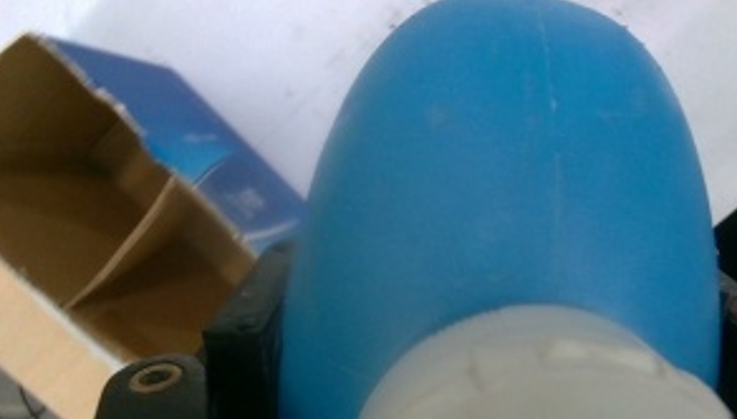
the surface at (x=251, y=326) distance from lens	79 millimetres
estimated depth of the bottle at pixel (x=503, y=170)	71 millimetres
the surface at (x=349, y=395) z distance from camera	72 millimetres
direct distance the bottle at pixel (x=503, y=170)–the box at pixel (x=74, y=223)	363 millimetres
the box at pixel (x=74, y=223) depth value	370 millimetres
the surface at (x=324, y=251) depth from viewpoint	79 millimetres
line length the surface at (x=251, y=326) to the surface at (x=498, y=180)	40 millimetres
estimated depth of the surface at (x=266, y=84)	438 millimetres
